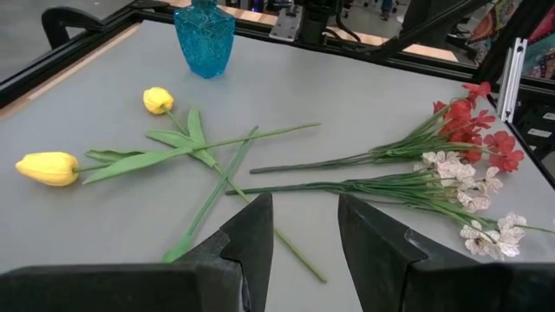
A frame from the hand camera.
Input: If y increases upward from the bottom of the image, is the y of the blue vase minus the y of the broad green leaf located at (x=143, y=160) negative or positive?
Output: positive
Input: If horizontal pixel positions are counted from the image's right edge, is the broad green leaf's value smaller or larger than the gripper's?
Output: larger
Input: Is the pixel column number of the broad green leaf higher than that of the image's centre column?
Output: no
